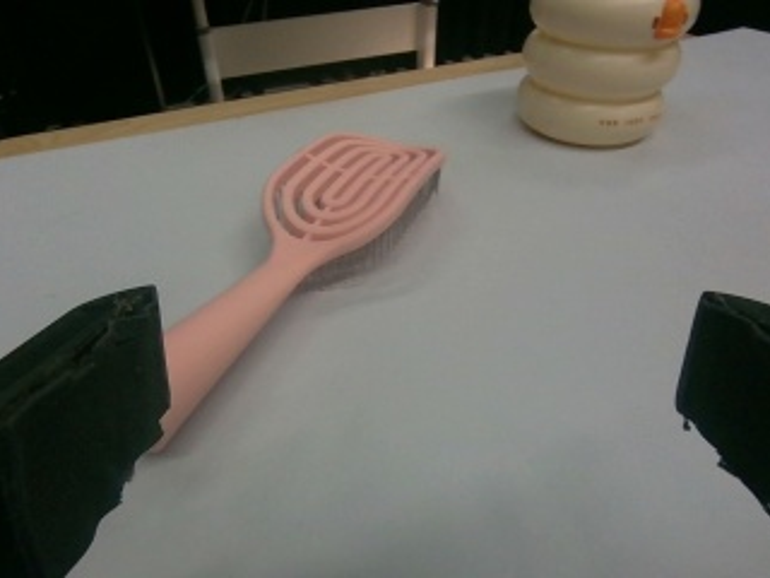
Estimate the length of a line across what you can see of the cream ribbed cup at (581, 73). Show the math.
Real size ≈ 9.3 cm
Edge pixels: (528, 73), (674, 73)
Size in the image = 674 − 528 = 146 px
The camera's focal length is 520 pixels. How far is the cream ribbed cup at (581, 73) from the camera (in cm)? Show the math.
Distance from the camera = focal length × real size ÷ size in the image = 520 × 9.3 ÷ 146 = 33.1 cm
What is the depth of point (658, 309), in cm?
23.7
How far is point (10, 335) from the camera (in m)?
0.23
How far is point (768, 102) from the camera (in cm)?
43.0
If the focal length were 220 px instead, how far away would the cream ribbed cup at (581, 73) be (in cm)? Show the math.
Distance from the camera = focal length × real size ÷ size in the image = 220 × 9.3 ÷ 146 = 14.0 cm
